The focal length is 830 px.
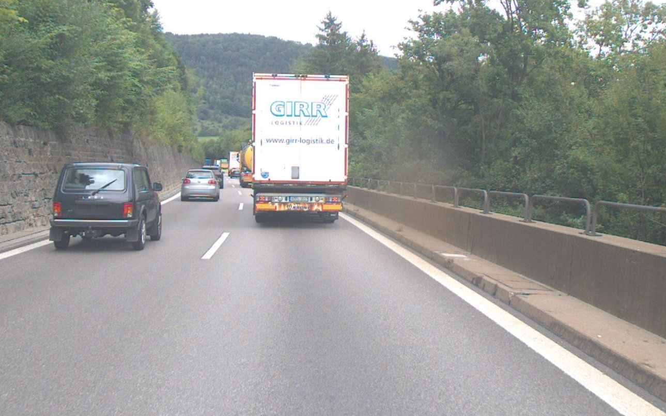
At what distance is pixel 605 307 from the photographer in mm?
9050

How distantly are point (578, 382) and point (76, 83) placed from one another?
2008 cm

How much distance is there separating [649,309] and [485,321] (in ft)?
5.40

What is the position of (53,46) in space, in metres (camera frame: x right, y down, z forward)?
(-7.72, -4.25, 22.82)

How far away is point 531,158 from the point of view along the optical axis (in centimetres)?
2911

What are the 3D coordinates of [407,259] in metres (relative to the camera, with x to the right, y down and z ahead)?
(1.36, 0.88, 15.15)

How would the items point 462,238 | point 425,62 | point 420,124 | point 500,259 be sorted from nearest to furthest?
point 500,259 → point 462,238 → point 425,62 → point 420,124

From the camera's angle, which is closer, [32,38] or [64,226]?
[64,226]

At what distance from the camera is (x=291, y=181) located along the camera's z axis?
70.2ft

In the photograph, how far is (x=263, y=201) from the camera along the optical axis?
70.3 feet

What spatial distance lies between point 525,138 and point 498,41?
11.8 ft

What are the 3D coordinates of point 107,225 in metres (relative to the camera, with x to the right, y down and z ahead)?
(-3.85, 0.29, 14.23)

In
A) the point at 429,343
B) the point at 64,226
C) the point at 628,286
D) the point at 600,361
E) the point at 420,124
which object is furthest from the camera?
the point at 420,124

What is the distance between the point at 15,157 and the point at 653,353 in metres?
16.3

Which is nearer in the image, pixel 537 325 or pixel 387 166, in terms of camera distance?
pixel 537 325

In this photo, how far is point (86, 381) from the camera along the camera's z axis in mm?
6155

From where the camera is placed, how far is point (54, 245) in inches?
587

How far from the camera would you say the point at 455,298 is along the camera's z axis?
10.6 meters

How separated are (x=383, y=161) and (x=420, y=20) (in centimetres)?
1736

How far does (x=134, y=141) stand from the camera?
4046 cm

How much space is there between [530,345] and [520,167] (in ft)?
75.8

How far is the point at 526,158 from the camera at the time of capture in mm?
28745

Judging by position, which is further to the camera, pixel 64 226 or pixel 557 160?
pixel 557 160
